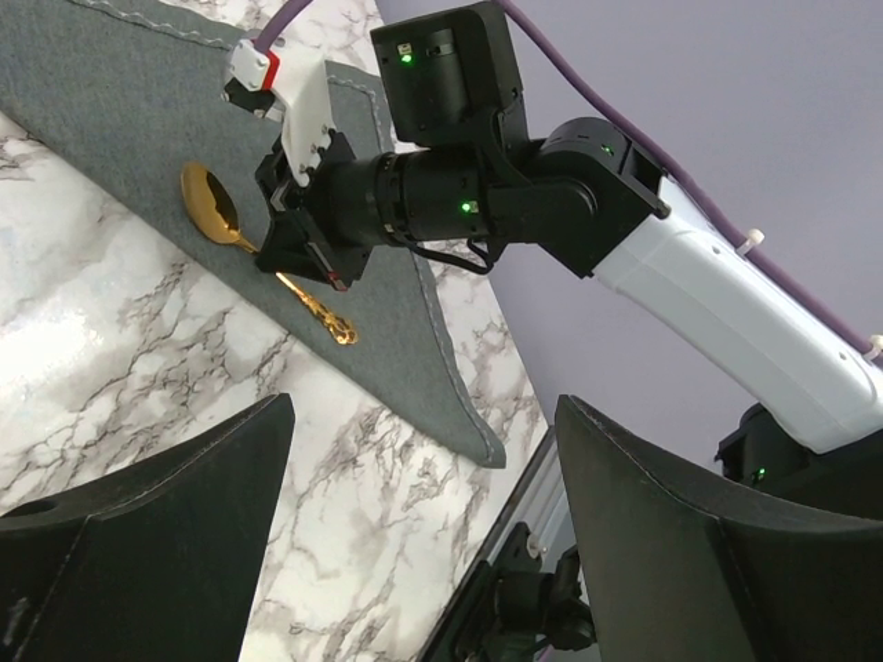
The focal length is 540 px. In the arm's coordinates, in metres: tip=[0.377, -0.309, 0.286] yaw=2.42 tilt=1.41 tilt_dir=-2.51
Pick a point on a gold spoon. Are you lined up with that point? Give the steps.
Gold spoon: at (210, 206)
Going straight down, the gripper lands at: (50, 490)
Error right in the image ≈ 0.037 m
Error up in the image ≈ 0.199 m
Image right, in the arm's axes = (cos(yaw), sin(yaw)) = (cos(2.42), sin(2.42)) = (-0.751, 0.661)
Image up, in the arm's axes = (-sin(yaw), cos(yaw)) = (-0.661, -0.751)
Move = error right × image right + error up × image up = 0.037 × (-0.751, 0.661) + 0.199 × (-0.661, -0.751) = (-0.159, -0.125) m
New position = tip + move = (0.377, -0.309) + (-0.159, -0.125) = (0.218, -0.434) m
Length of the move = √((-0.159)² + (-0.125)²) = 0.202 m
Lined up (within 0.02 m)? 0.202 ≥ 0.02, so no
